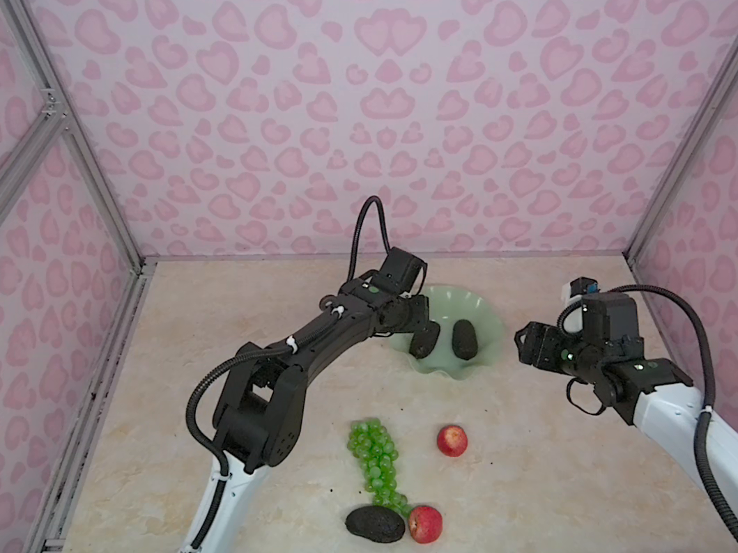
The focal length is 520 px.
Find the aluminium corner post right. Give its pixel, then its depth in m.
(734, 64), 0.891 m
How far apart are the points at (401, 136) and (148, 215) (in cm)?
59.2
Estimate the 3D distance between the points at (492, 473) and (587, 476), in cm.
16.1
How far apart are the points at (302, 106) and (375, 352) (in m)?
0.499
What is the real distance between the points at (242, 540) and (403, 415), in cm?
34.9
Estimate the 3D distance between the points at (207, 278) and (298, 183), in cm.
31.0
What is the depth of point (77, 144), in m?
1.003
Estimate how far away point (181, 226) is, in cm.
120.3
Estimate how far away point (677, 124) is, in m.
1.011
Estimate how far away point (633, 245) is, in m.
1.228
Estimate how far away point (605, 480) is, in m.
0.900
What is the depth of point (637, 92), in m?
0.964
